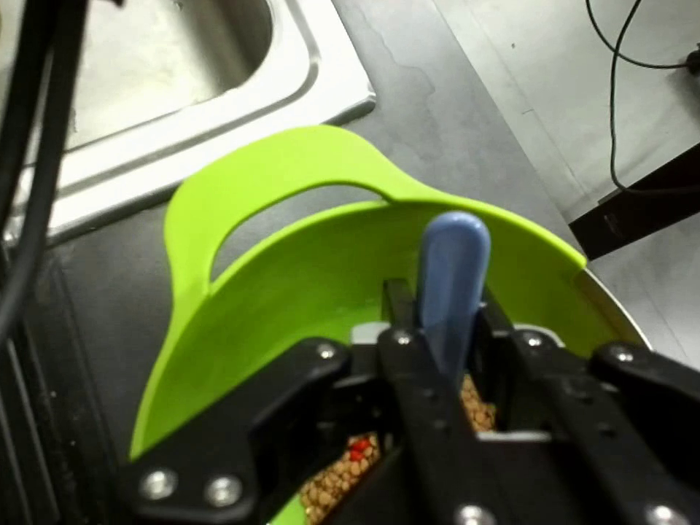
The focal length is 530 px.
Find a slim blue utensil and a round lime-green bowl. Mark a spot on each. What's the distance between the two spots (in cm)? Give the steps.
Slim blue utensil: at (456, 251), depth: about 14.2 cm
Round lime-green bowl: at (299, 292), depth: about 22.8 cm
Gap across the image: about 5.1 cm
Depth gap = 22.8 - 14.2 = 8.6 cm
Distance = sqrt(gap across the image^2 + depth gap^2) = sqrt(5.1^2 + 8.6^2) = 10.0 cm
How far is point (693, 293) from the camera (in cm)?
127.0
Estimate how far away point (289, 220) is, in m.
0.28
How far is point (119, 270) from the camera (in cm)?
26.9
